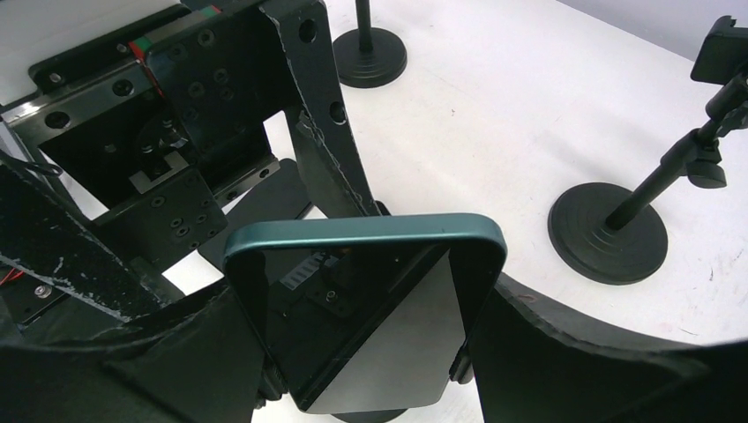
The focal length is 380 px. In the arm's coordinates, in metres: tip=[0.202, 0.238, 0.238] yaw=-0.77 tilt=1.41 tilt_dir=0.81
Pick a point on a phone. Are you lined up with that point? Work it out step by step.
Phone: pixel (362, 290)
Where the gripper would land if lowered vertically: (389, 359)
Gap right in the image ≈ 0.001 m
Gap up in the image ≈ -0.025 m (measured in the arm's xy plane; from this camera angle, the point appears above the landing spot)
Image right, in the arm's axes = (cos(yaw), sin(yaw)) = (cos(-0.77), sin(-0.77)) = (0.718, -0.696)
Image up, in the arm's axes = (-sin(yaw), cos(yaw)) = (0.696, 0.718)
Move = gap right × image right + gap up × image up = 0.001 × (0.718, -0.696) + (-0.025) × (0.696, 0.718) = (-0.017, -0.019) m
Goal = tip + move = (0.202, 0.238) + (-0.017, -0.019) = (0.185, 0.219) m
Length of the move = √((-0.017)² + (-0.019)²) = 0.025 m
Lined up (within 0.02 m)? 0.025 ≥ 0.02, so no
